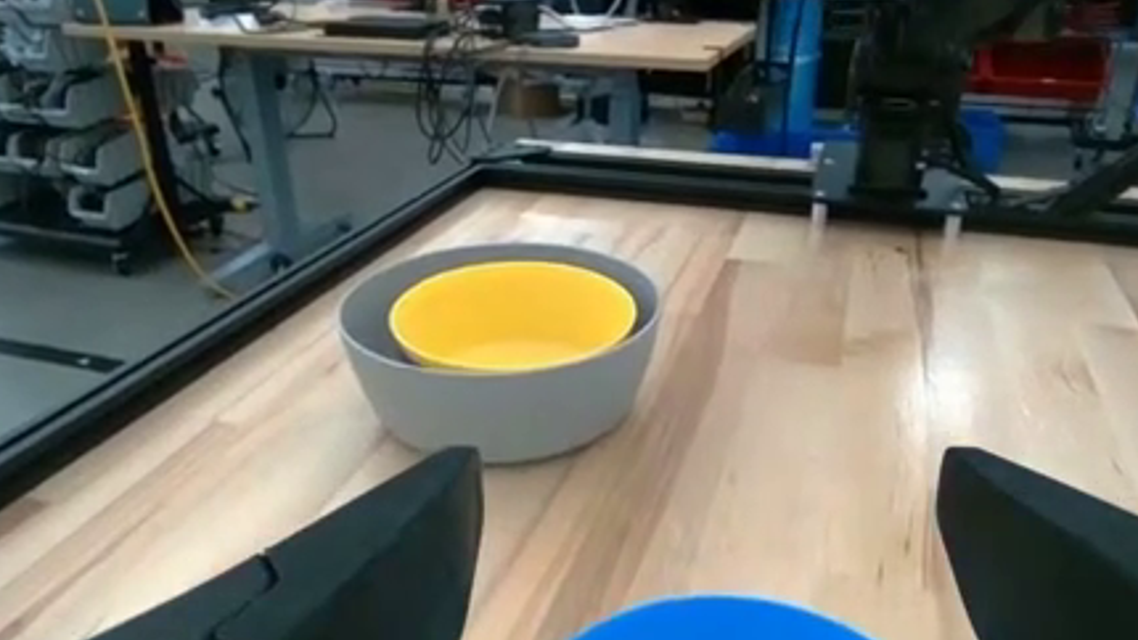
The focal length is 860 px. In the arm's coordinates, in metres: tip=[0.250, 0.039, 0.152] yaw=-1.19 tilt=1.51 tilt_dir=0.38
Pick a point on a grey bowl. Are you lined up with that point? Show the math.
Grey bowl: pixel (501, 398)
Where the gripper would land if lowered straight down: below the image
Gap right in the image ≈ -0.067 m
Gap up in the image ≈ 0.233 m
Image right, in the arm's axes = (cos(yaw), sin(yaw)) = (cos(-1.19), sin(-1.19)) = (0.372, -0.928)
Image up, in the arm's axes = (-sin(yaw), cos(yaw)) = (0.928, 0.372)
Move = gap right * image right + gap up * image up = -0.067 * (0.372, -0.928) + 0.233 * (0.928, 0.372) = (0.191, 0.149) m
Target = tip + move = (0.250, 0.039) + (0.191, 0.149) = (0.441, 0.188) m
Distance to move = sqrt(0.191^2 + 0.149^2) = 0.242 m
Lined up (within 0.02 m)? 0.242 >= 0.02, so no
